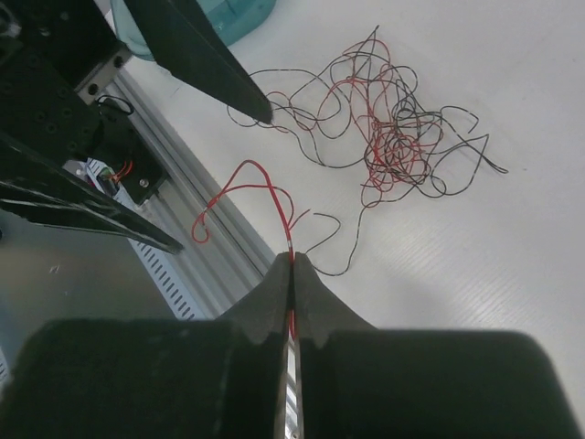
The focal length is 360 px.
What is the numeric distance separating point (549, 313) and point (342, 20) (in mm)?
406

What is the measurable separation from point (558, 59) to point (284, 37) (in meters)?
0.32

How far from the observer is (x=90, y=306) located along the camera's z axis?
55.6cm

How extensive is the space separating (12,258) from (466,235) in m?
0.75

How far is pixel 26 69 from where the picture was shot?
0.478ft

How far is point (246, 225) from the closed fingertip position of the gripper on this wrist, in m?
0.33

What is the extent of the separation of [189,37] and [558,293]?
0.37m

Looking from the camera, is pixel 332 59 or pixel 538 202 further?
pixel 332 59

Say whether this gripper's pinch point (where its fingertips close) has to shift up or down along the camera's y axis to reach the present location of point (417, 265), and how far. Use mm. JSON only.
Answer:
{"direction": "down", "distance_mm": 27}

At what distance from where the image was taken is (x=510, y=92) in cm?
36.8

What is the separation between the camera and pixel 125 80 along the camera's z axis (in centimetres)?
59.6

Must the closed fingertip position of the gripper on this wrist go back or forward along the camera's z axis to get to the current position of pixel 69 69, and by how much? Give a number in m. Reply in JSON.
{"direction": "forward", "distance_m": 0.021}

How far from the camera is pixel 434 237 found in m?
0.38

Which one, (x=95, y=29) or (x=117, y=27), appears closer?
(x=95, y=29)

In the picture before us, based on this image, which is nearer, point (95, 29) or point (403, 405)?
point (403, 405)

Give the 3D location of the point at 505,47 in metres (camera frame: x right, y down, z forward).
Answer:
(0.226, -0.188, 0.375)

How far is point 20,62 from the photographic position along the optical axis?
0.469 feet

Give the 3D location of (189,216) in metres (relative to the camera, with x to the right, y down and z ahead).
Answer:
(-0.147, -0.011, 0.505)

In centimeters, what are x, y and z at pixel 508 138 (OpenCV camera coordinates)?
(22.1, -8.8, 36.3)

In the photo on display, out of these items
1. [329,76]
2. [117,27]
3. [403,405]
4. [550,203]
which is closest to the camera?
[403,405]

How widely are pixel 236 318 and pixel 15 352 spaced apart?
2.411ft

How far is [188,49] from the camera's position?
0.17 m

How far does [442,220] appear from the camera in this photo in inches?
14.83

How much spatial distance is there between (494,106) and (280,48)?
0.28 meters

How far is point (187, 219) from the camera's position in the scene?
1.660 ft

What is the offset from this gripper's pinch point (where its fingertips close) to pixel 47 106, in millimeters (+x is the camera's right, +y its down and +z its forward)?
(-109, -70, 9)

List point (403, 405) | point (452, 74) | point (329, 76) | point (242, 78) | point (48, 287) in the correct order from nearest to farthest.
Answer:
point (403, 405), point (242, 78), point (452, 74), point (329, 76), point (48, 287)
